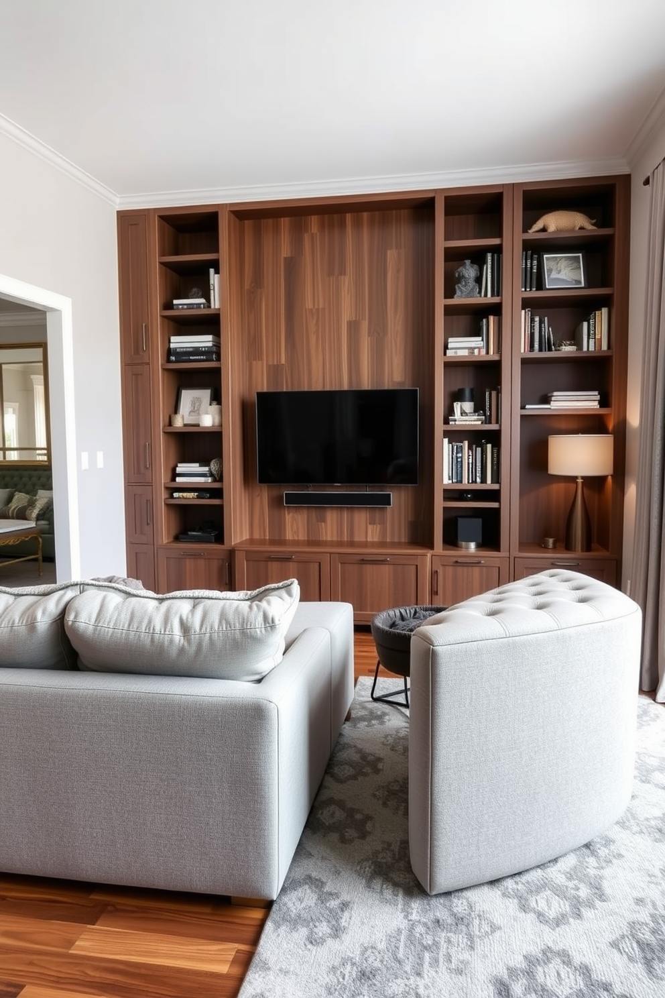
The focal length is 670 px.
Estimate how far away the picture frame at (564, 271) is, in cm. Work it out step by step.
Opposite edges: (542, 271), (585, 271)
Real size ~ 27.2 cm
Apparent size = 585 - 542 = 43 px
Depth = focal length * real size / apparent size = 670 * 27.2 / 43 = 423.8 cm
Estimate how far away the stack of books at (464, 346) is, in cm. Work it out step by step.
Opposite edges: (445, 347), (483, 346)
Real size ~ 24.4 cm
Apparent size = sqrt((483 - 445)**2 + (347 - 346)**2) = 38 px
Depth = focal length * real size / apparent size = 670 * 24.4 / 38 = 430.2 cm
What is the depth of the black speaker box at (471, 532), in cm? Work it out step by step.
Opposite edges: (469, 517), (469, 550)
Real size ~ 21.8 cm
Apparent size = 550 - 517 = 33 px
Depth = focal length * real size / apparent size = 670 * 21.8 / 33 = 442.6 cm
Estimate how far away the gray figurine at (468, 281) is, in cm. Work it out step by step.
Opposite edges: (467, 260), (466, 298)
Real size ~ 24.5 cm
Apparent size = sqrt((467 - 466)**2 + (298 - 260)**2) = 38 px
Depth = focal length * real size / apparent size = 670 * 24.5 / 38 = 432.0 cm
